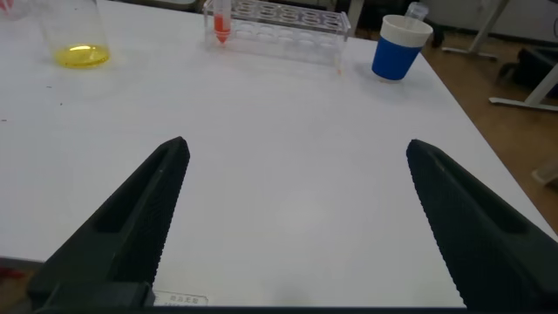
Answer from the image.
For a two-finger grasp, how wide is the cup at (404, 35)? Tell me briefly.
Just about 6.4 centimeters.
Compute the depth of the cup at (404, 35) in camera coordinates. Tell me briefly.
About 42.6 centimeters.
